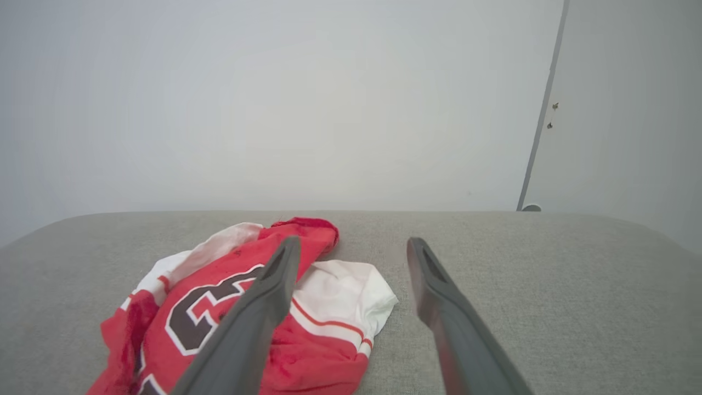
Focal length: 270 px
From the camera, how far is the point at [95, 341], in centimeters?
Close to 24.2 centimeters.
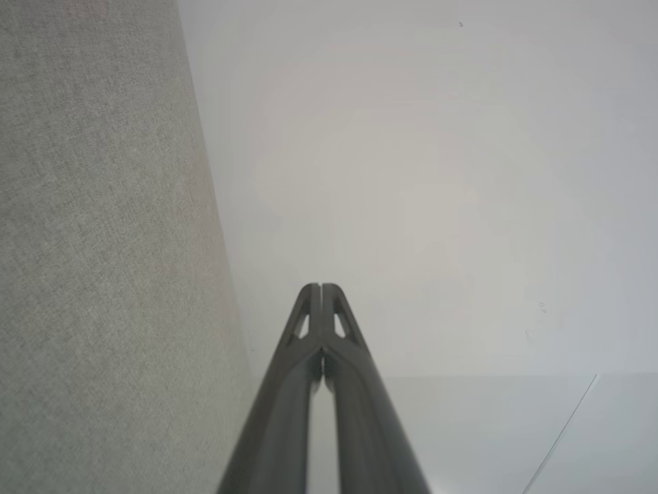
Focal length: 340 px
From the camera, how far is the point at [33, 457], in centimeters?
Close to 14.0 centimeters.
